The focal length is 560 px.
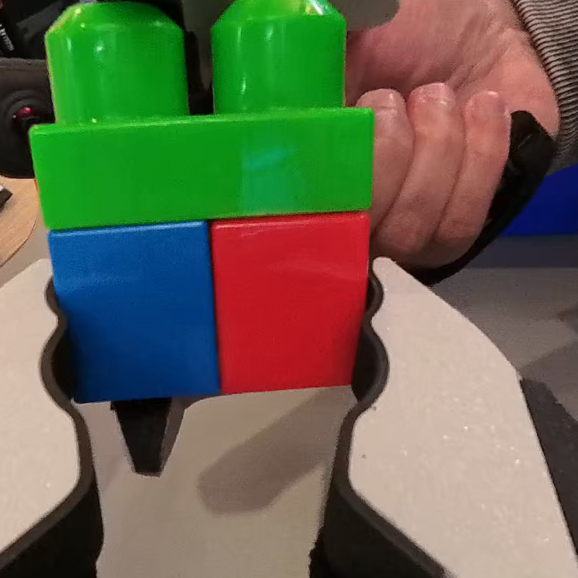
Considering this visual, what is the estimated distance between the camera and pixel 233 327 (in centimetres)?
11.5

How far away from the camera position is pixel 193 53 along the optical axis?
0.429 ft

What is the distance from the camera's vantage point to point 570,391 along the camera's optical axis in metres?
0.274

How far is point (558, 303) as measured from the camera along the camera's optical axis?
1.040 feet

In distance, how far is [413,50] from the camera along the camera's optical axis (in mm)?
193

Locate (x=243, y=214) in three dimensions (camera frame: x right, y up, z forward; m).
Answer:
(-0.010, 0.014, 0.107)

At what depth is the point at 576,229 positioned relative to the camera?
1.155 ft

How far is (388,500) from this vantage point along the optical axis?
0.071m

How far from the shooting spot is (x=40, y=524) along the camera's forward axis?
0.063m

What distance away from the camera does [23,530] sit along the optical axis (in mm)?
62
